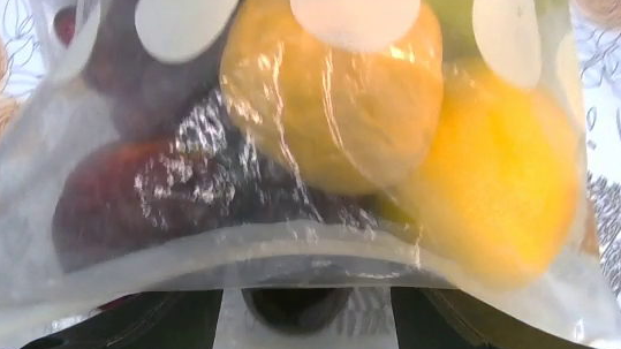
Operator: If the robot grabbed at the view's centre and missed the dark red fruit at column 63, row 21, on which side of the dark red fruit at column 63, row 21 did that attempt land, right or left?
Robot: right
Operator: To grab the dark red fruit at column 63, row 21, should the gripper move toward the left or right side of the image?
Robot: left
Operator: Would it be correct to say the dark red fruit at column 63, row 21 sits farther from the lens than the round yellow-orange fruit at column 346, row 118?
Robot: yes
